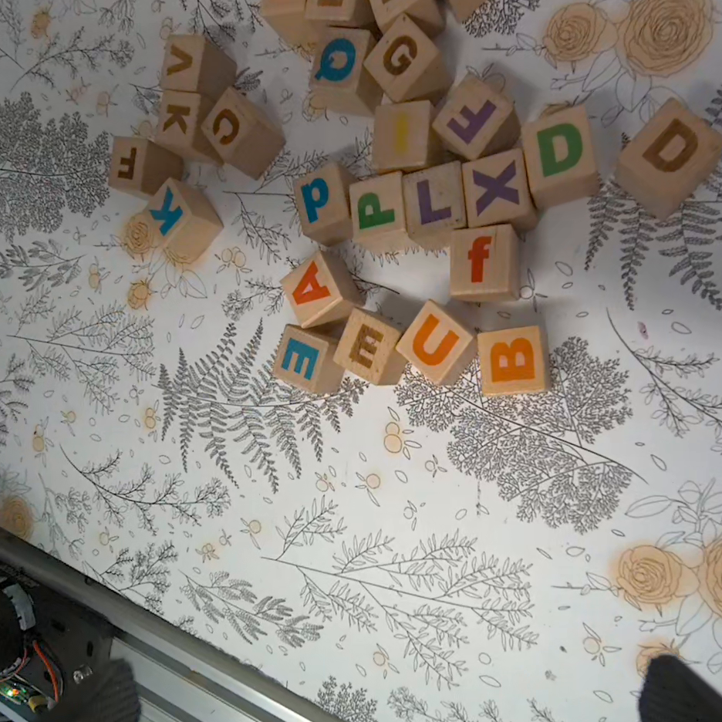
Operator: To protect a centred gripper from the plain block at <480, 250>, on which side should a bumper pad go, right or left?
Robot: right
Operator: After a quarter turn to the left, which edge would the pale wooden block at <511, 350> be closer to, the top or bottom?
Robot: top
